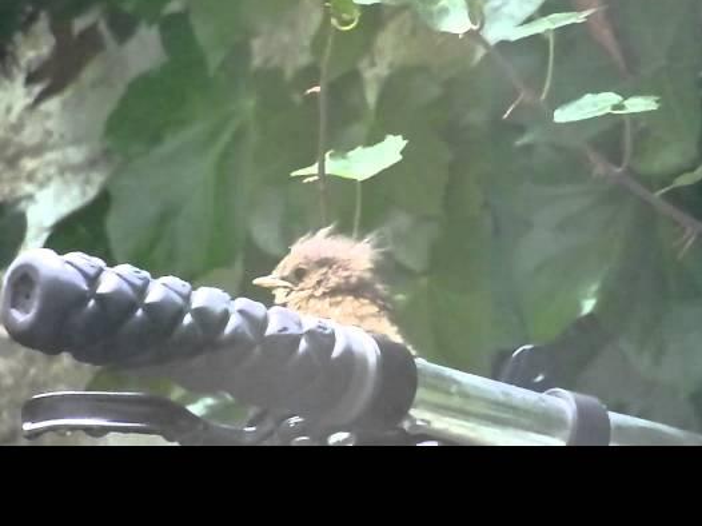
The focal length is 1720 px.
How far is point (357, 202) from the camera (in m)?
0.545
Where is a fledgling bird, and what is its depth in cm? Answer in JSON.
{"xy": [334, 282], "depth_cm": 53.7}
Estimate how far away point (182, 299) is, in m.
0.493
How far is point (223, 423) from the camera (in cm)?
52.7
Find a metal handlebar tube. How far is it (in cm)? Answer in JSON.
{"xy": [525, 415], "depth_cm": 53.9}
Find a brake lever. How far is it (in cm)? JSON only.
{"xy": [182, 423], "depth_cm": 52.3}
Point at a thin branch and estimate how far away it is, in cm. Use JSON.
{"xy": [627, 176], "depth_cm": 55.4}
